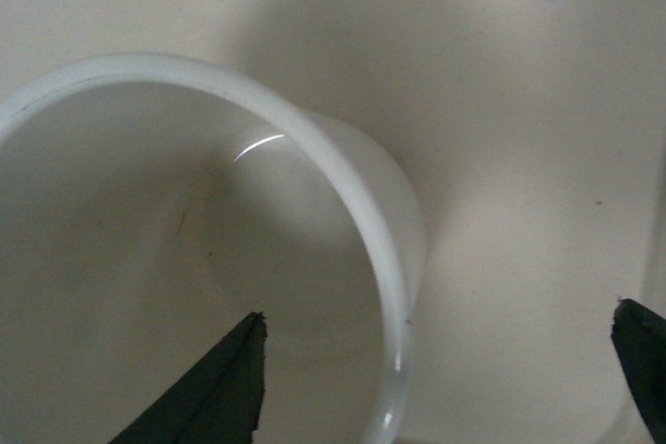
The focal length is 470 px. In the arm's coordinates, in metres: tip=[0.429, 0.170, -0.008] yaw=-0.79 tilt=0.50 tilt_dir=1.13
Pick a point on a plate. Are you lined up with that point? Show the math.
Plate: pixel (534, 157)
Going straight down, the gripper lands at: (417, 315)
Error right in the picture ≈ 0.031 m
Error up in the picture ≈ 0.037 m
Picture right, in the arm's axes = (cos(yaw), sin(yaw)) = (cos(-0.79), sin(-0.79)) = (0.704, -0.710)
Picture up, in the arm's axes = (-sin(yaw), cos(yaw)) = (0.710, 0.704)
Move = error right × picture right + error up × picture up = 0.031 × (0.704, -0.710) + 0.037 × (0.710, 0.704) = (0.048, 0.004) m
Target = tip + move = (0.429, 0.170) + (0.048, 0.004) = (0.477, 0.174) m
Length of the move = √(0.048² + 0.004²) = 0.048 m
Lined up (within 0.02 m)? 0.048 ≥ 0.02, so no
